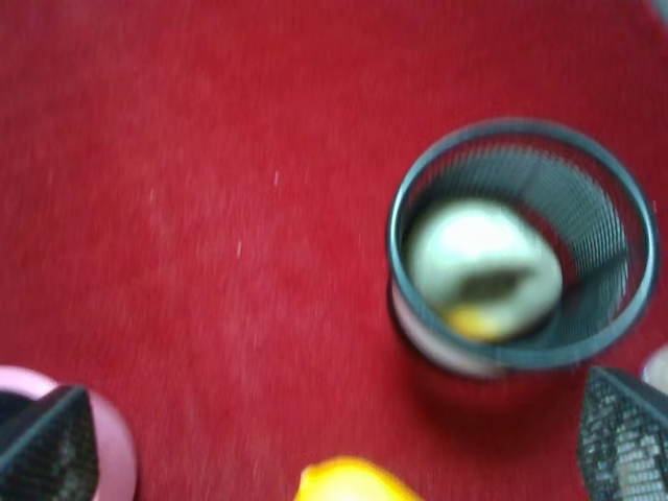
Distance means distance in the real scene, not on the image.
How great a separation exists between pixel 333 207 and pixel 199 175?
7.0 centimetres

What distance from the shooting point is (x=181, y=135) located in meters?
0.33

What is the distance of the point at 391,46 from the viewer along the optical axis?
33.7 cm

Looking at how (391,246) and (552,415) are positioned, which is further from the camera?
(552,415)

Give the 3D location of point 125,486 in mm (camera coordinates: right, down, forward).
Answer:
(-84, 94, 255)

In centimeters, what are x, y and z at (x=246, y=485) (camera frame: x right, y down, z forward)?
(-4.0, 10.4, 28.5)

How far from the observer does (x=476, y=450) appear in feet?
0.93

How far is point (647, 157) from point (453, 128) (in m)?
0.09

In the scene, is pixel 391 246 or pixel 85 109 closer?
pixel 391 246

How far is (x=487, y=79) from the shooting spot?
0.33 meters

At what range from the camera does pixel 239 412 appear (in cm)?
29.2

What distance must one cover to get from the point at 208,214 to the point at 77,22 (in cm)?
13.6

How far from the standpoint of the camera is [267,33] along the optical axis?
343 millimetres

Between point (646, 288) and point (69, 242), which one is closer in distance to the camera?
point (646, 288)

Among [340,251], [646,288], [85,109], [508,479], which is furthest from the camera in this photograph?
[85,109]

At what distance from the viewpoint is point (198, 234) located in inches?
12.41

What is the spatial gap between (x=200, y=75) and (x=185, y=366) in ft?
0.50

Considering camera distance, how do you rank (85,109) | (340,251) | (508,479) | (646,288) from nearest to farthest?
(646,288) → (508,479) → (340,251) → (85,109)

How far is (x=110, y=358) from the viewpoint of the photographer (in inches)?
11.90

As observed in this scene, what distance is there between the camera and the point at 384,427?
0.29m

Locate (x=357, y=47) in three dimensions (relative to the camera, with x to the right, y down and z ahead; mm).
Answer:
(11, -108, 337)

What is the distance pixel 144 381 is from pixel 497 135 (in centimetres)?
19.2

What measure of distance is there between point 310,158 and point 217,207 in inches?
2.08
